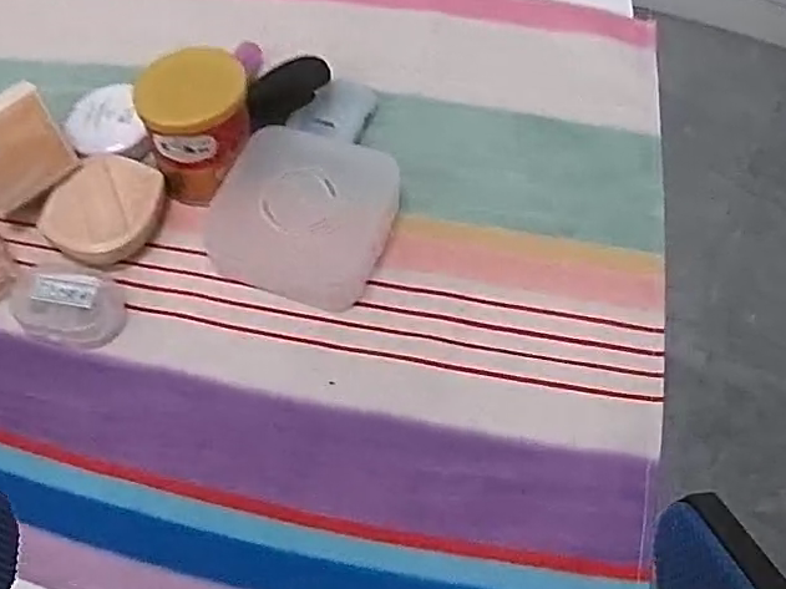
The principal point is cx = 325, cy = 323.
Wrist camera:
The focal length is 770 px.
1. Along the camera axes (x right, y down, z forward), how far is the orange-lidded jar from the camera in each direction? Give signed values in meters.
(-0.069, -0.087, 0.362)
